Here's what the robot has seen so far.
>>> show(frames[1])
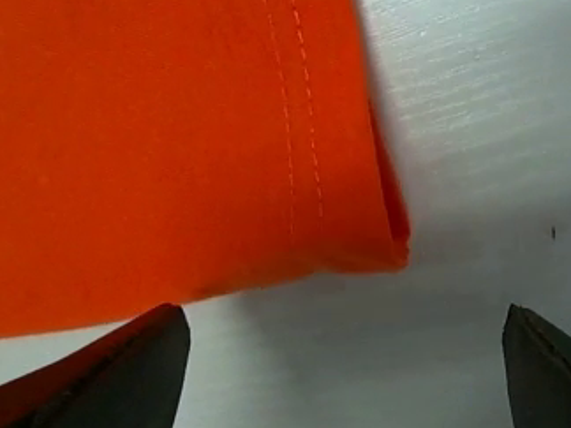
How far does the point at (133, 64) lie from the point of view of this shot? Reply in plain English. Seen from the camera, the point at (133, 64) lies at a depth of 6.2 inches.
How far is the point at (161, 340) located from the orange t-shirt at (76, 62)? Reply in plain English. In the real scene, the point at (161, 340) and the orange t-shirt at (76, 62) are separated by 2.6 inches, point to point.
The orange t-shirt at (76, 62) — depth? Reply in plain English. The orange t-shirt at (76, 62) lies at roughly 6.3 inches from the camera.
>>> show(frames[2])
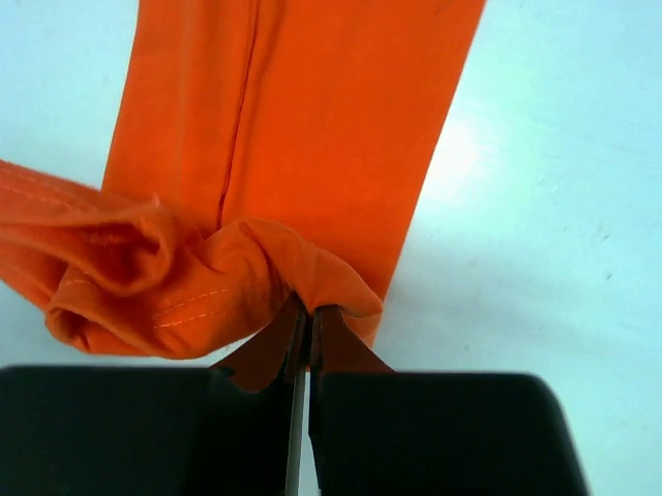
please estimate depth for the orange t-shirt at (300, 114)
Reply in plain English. The distance between the lens and the orange t-shirt at (300, 114) is 9.6 inches.
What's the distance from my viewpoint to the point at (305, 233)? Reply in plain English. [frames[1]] The camera sees the point at (305, 233) at a depth of 6.1 inches.
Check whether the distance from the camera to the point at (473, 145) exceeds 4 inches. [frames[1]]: Yes.
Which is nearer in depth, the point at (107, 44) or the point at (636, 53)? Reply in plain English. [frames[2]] Between the point at (636, 53) and the point at (107, 44), the nearer to the camera turns out to be the point at (636, 53).
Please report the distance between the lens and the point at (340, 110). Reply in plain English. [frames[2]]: Relative to the camera, the point at (340, 110) sits at a depth of 9.4 inches.
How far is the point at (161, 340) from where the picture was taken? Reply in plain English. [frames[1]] The estimated depth of the point at (161, 340) from the camera is 5.3 inches.
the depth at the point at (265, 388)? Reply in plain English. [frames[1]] The camera depth at the point at (265, 388) is 6.9 inches.
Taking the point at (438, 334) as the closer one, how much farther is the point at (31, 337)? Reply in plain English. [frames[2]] The additional distance from the camera to the point at (31, 337), beyond the point at (438, 334), is 1.5 inches.
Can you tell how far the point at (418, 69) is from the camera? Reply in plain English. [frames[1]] The distance between the lens and the point at (418, 69) is 5.4 inches.
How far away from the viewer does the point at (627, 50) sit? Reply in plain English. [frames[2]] From the look of it, the point at (627, 50) is 8.6 inches from the camera.
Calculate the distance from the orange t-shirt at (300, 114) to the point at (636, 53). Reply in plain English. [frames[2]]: The estimated distance from the point at (636, 53) to the orange t-shirt at (300, 114) is 7.4 inches.
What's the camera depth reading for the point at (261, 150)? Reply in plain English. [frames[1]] The camera sees the point at (261, 150) at a depth of 6.0 inches.
